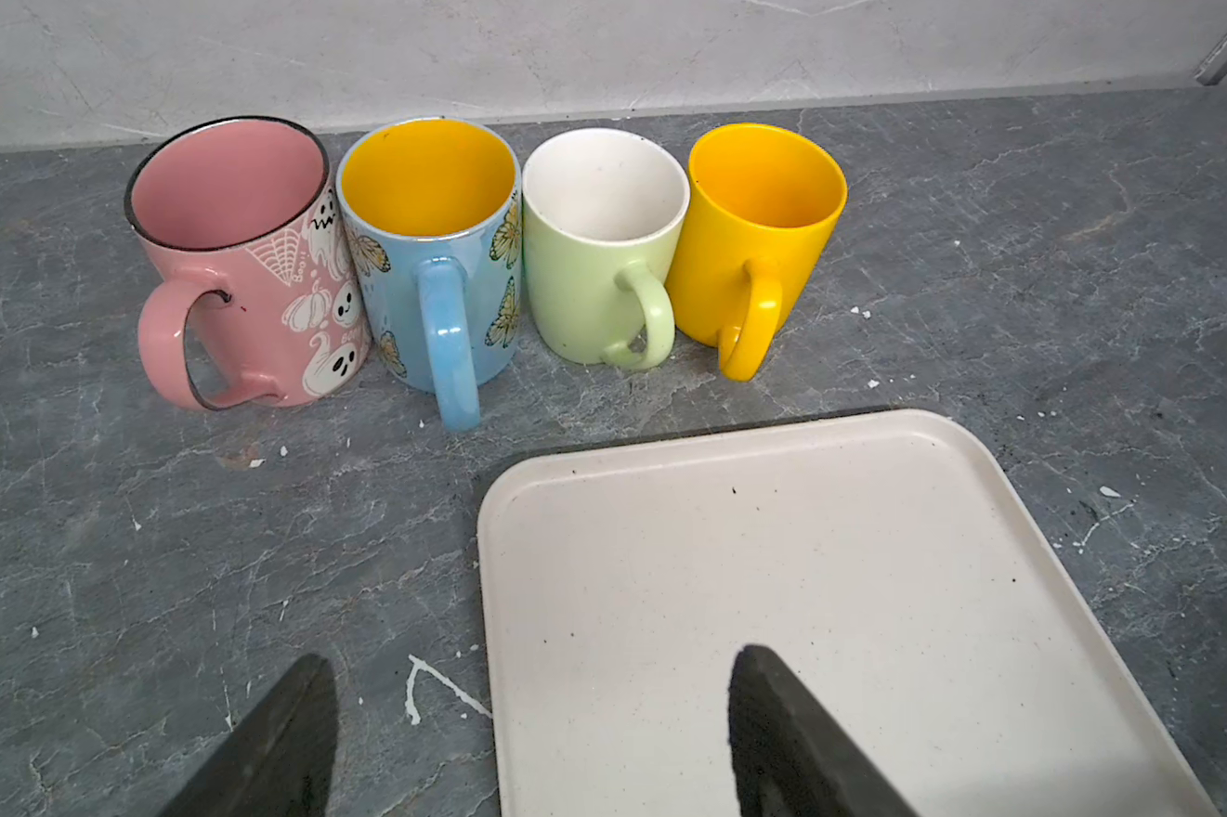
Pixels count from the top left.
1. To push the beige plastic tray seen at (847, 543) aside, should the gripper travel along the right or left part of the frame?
Right.
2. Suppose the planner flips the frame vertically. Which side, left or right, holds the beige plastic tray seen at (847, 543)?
Right.
